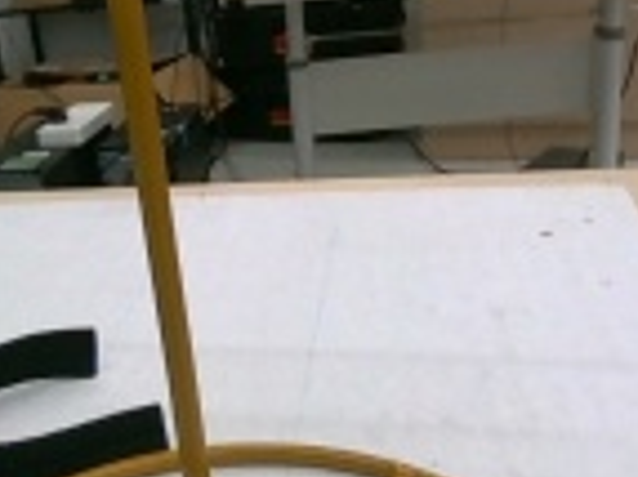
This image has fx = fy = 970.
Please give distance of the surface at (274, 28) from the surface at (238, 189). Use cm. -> Estimated: 248.4 centimeters.
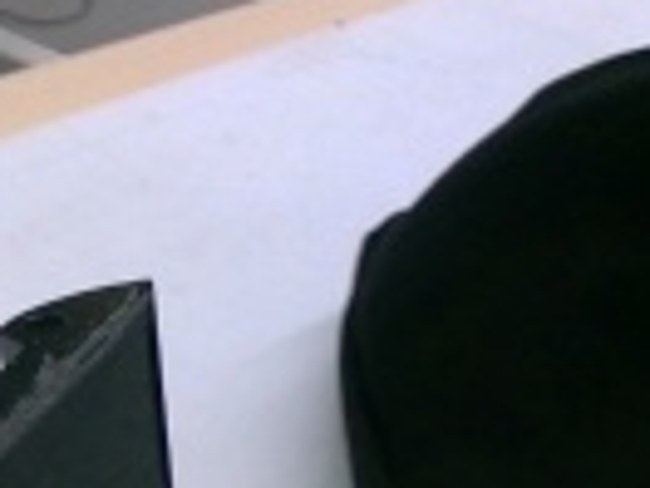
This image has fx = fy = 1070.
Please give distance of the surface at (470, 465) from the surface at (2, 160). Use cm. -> Estimated: 23.8 centimeters.
